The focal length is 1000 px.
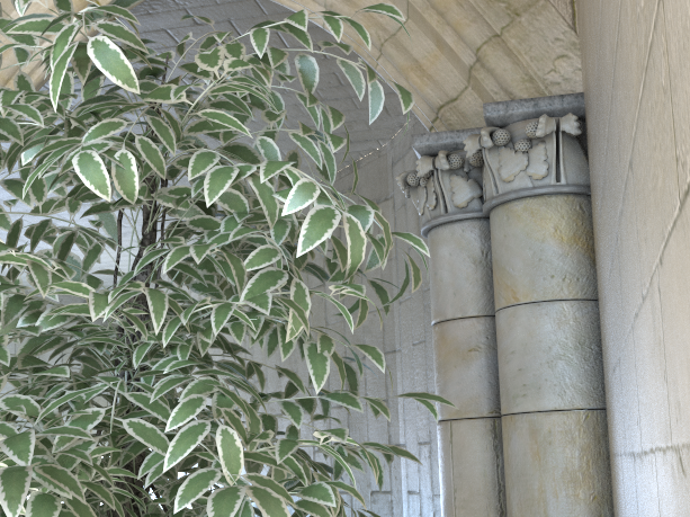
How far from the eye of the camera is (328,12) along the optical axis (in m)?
1.24

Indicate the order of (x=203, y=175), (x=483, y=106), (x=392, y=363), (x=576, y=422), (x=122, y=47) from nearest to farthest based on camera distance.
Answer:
1. (x=122, y=47)
2. (x=203, y=175)
3. (x=576, y=422)
4. (x=483, y=106)
5. (x=392, y=363)

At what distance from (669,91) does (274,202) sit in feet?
1.91

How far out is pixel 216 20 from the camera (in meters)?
5.44

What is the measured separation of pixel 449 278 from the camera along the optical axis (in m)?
2.33

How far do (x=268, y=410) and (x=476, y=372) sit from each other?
6.96 meters

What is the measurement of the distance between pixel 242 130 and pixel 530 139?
3.78 feet

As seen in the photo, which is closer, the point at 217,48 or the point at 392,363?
the point at 217,48

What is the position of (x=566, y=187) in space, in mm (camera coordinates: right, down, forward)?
(473, -150, 2129)

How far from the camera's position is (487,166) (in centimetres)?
221

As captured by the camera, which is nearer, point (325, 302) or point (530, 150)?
point (530, 150)

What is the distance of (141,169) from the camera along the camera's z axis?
43.8 inches

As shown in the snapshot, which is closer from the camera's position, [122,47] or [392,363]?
[122,47]

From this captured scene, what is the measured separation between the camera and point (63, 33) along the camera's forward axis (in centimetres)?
104

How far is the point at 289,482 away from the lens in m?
1.32

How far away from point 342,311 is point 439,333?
1.33m

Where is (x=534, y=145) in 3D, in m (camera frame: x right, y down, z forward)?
(0.41, -0.24, 2.15)

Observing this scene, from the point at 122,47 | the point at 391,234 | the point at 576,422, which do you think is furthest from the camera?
the point at 576,422

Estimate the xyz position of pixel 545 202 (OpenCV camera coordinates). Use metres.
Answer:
(0.43, -0.12, 2.14)

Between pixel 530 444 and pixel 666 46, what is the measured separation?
1.57 metres

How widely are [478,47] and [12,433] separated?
1.67 meters

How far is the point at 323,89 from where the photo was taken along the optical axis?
6442 millimetres

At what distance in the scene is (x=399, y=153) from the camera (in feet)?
23.8
